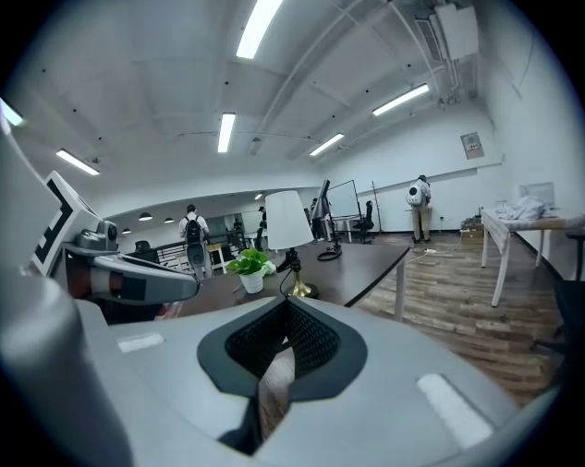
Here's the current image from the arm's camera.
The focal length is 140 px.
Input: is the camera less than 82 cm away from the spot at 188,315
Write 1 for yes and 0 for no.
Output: 1
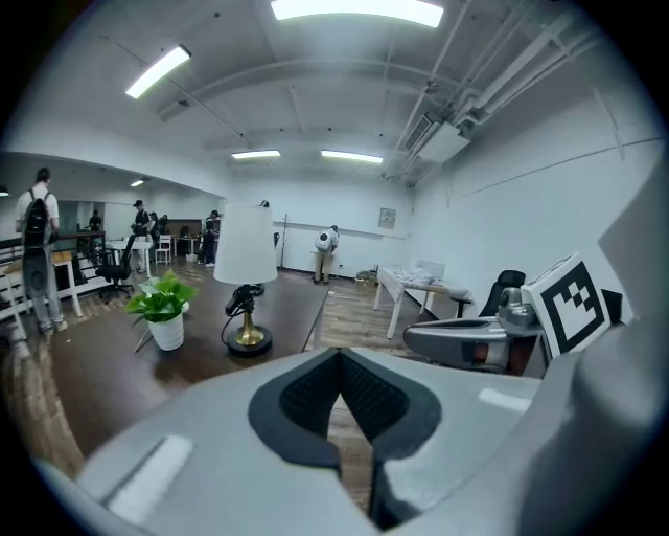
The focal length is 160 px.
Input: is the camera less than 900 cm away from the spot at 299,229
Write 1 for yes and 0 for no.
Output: 1
